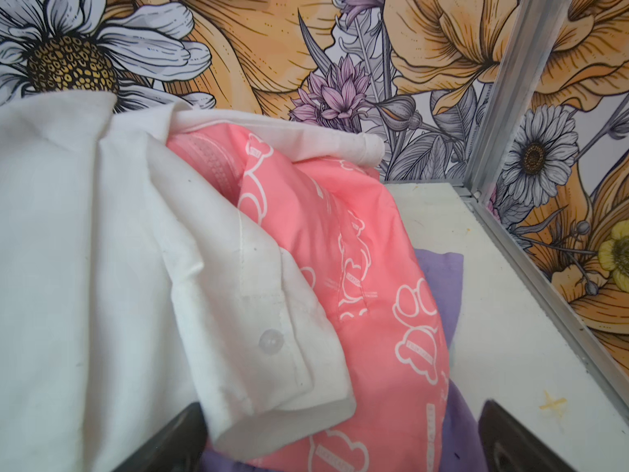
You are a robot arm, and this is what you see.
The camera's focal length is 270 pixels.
Input: to reach the coral-pink cloth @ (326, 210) the gripper should move how much each direction in its frame
Output: Reaching the coral-pink cloth means the fingers travel 0.9 cm left, 3.0 cm up and 12.5 cm forward.
